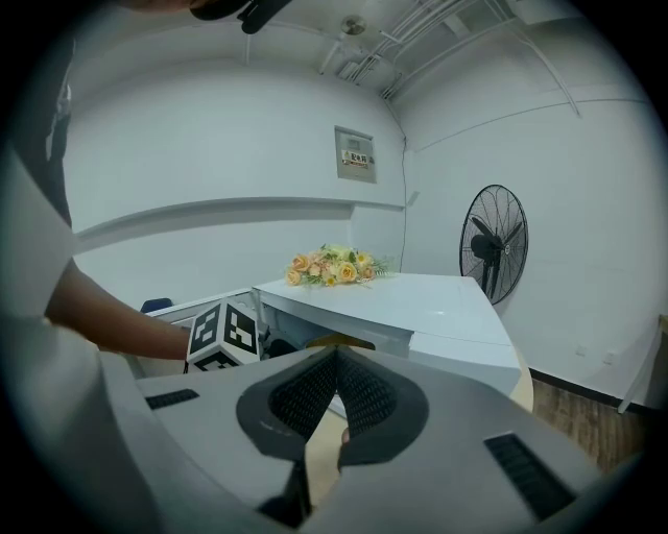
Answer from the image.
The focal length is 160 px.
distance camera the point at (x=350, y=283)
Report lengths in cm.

Depth: 32.8 cm.

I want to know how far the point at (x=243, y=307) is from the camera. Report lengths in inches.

About 7.6 in from the camera.

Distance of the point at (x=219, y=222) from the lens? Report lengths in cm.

About 105.2 cm from the camera.

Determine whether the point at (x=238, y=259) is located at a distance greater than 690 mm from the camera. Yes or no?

yes

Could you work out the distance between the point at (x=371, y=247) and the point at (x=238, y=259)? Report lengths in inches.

Straight line: 48.6 in.

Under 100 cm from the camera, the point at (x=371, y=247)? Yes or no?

no

